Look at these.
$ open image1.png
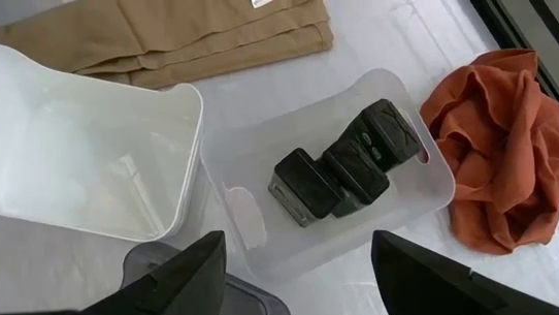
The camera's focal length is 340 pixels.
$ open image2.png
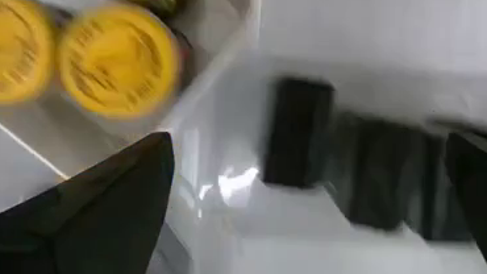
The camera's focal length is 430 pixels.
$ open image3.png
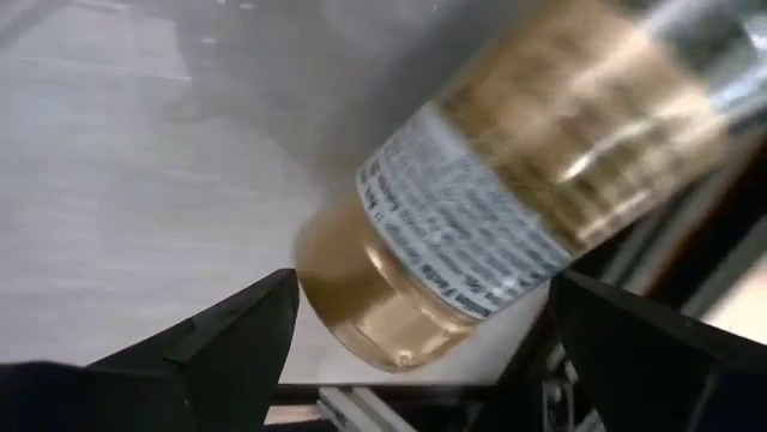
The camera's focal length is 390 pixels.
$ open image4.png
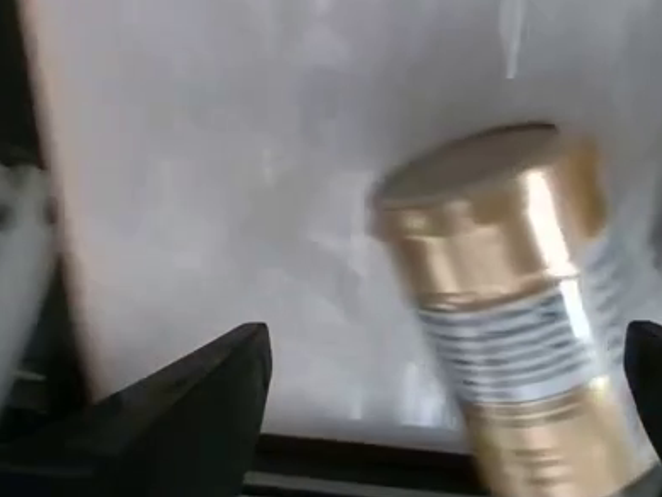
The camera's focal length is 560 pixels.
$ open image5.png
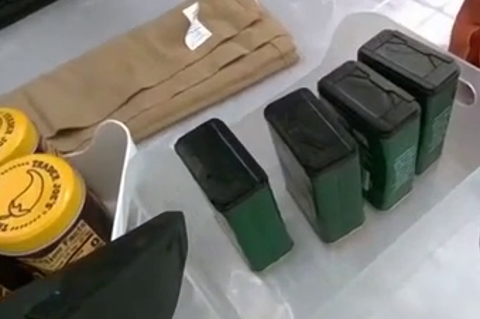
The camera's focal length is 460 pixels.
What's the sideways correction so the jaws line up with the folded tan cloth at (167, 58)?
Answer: That's 0.129 m left.
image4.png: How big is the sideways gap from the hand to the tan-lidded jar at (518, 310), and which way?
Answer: Probably 0.019 m right.
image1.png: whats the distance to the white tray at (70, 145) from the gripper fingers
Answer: I'd put it at 0.326 m.
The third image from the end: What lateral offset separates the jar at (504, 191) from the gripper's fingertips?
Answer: Roughly 0.014 m right.
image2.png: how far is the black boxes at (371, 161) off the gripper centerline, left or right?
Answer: Roughly 0.040 m right.
